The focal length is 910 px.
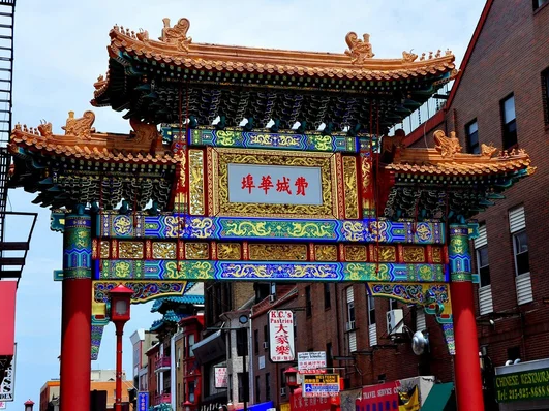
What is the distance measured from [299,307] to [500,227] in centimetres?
1809

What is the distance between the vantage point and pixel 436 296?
73.7 feet

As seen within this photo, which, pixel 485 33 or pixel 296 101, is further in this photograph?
pixel 485 33

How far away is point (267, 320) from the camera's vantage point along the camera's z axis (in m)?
49.1

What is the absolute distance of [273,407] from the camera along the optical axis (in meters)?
46.0

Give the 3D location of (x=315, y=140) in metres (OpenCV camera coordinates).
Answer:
(1.01, -1.58, 22.36)

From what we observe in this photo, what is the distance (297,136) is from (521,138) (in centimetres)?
796

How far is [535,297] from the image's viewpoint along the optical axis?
2538 cm

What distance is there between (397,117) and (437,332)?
9.74 metres

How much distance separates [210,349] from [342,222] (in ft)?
137

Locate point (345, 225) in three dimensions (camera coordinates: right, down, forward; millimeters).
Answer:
(1720, 486, 21997)

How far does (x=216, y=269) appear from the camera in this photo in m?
21.1

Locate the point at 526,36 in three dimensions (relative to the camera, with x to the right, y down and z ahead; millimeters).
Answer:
(7395, -4956, 26680)

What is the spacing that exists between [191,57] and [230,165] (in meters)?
2.69

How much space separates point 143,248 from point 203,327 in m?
47.4

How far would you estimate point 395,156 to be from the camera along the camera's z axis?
22.3 m

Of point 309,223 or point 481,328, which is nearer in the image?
point 309,223

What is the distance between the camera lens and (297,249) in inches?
857

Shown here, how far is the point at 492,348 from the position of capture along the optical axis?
27361 mm

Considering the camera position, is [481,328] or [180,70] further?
[481,328]

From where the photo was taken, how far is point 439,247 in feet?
74.9
